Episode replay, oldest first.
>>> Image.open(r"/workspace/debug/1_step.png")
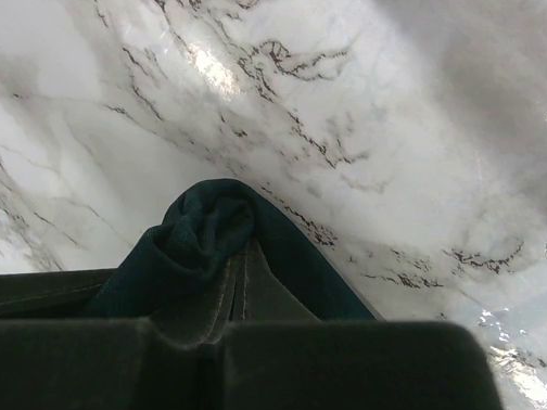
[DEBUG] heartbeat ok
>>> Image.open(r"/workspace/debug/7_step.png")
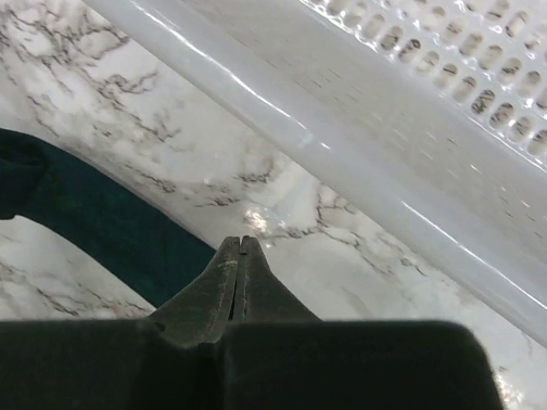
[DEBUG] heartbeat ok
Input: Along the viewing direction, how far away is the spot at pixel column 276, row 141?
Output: 104 millimeters.
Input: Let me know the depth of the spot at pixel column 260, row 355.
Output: 33 millimeters.
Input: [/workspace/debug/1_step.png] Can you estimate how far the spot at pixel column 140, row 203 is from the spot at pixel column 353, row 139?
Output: 87 millimeters.
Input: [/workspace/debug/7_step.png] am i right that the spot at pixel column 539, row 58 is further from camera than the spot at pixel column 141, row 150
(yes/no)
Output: No.
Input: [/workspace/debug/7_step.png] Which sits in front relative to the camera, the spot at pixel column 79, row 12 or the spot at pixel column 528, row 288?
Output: The spot at pixel column 528, row 288.
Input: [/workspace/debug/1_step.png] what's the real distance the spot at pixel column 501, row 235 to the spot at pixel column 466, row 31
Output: 59 millimeters.
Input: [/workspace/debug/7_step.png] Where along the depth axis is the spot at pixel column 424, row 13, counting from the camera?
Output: 183 millimeters.
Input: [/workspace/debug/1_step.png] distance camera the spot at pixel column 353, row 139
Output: 133 millimeters.
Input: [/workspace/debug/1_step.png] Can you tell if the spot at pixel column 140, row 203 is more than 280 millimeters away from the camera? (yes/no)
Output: No.
